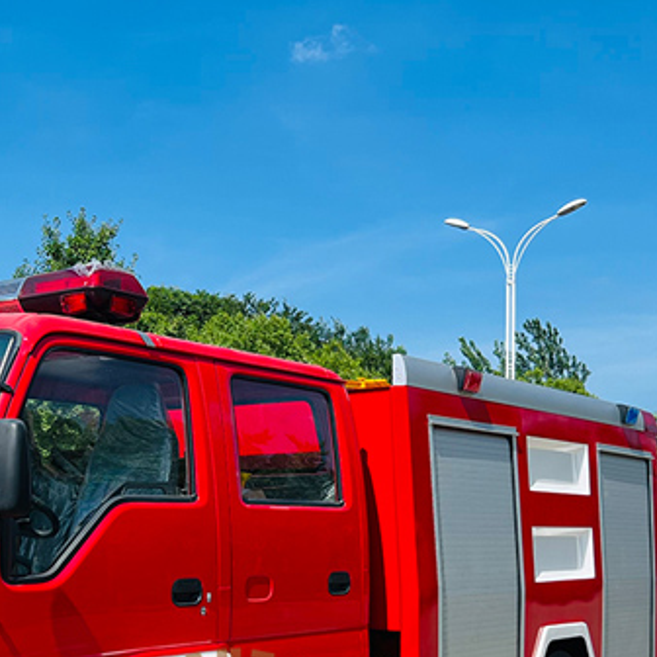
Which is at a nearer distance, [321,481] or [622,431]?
[321,481]

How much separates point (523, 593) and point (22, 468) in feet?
12.9

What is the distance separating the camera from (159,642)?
15.1 ft

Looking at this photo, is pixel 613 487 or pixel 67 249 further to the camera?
pixel 67 249

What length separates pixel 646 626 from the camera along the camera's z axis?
349 inches

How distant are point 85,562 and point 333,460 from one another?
1834 millimetres

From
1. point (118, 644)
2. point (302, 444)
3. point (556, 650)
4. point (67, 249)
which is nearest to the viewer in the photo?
point (118, 644)

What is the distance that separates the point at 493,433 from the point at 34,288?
303 cm

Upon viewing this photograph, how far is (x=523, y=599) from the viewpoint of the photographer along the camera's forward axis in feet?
22.9

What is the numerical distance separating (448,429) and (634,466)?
2.91m

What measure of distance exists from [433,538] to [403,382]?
84cm

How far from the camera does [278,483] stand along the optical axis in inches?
216

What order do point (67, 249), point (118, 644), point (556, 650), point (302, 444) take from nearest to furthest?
point (118, 644) < point (302, 444) < point (556, 650) < point (67, 249)

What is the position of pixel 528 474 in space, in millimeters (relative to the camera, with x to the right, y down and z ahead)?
(1219, 892, 7256)

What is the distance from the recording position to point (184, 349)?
5.15 meters

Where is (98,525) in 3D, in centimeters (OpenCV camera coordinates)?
(-89, 75, 447)

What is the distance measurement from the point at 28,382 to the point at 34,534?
22.4 inches

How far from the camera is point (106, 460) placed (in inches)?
181

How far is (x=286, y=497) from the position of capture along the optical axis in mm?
5498

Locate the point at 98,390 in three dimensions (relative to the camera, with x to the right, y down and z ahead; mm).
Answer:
(-915, 243, 4680)

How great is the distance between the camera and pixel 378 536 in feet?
20.1

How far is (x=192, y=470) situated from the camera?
16.3 ft
